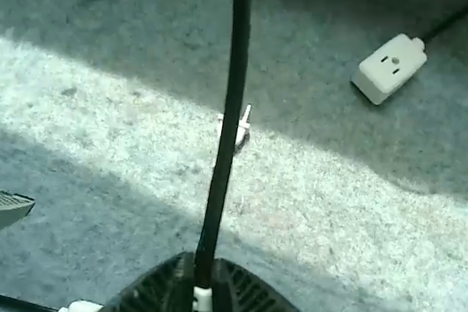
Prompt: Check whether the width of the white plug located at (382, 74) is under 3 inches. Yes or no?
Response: yes

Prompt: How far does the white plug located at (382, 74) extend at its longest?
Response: Around 2.3 inches, longest side.

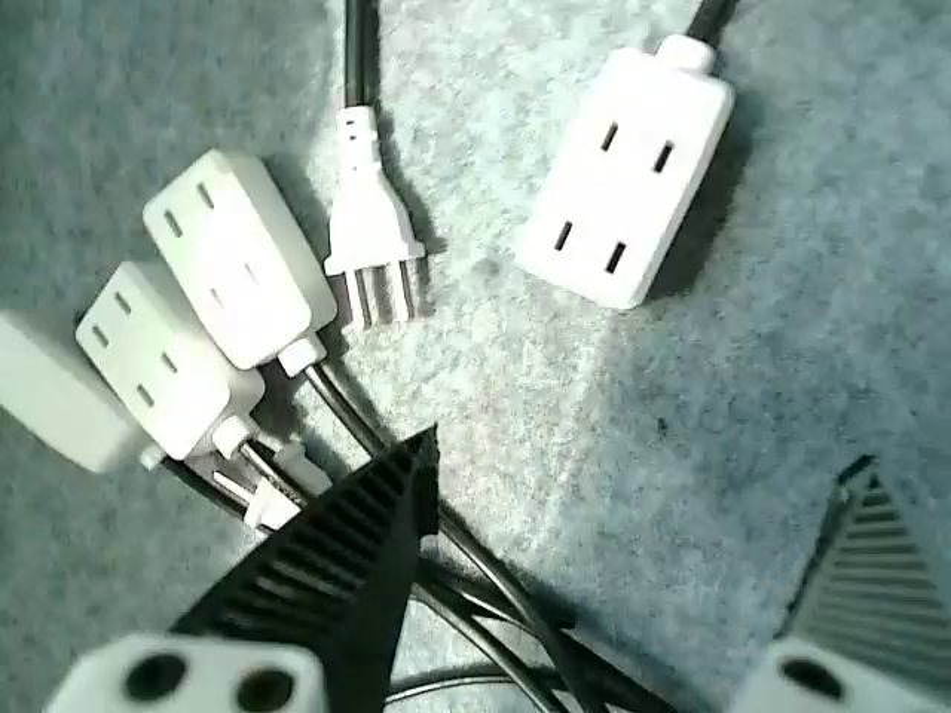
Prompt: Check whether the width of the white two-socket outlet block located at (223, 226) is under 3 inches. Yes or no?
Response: yes

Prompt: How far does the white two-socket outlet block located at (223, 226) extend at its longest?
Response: Around 2.2 inches, longest side.

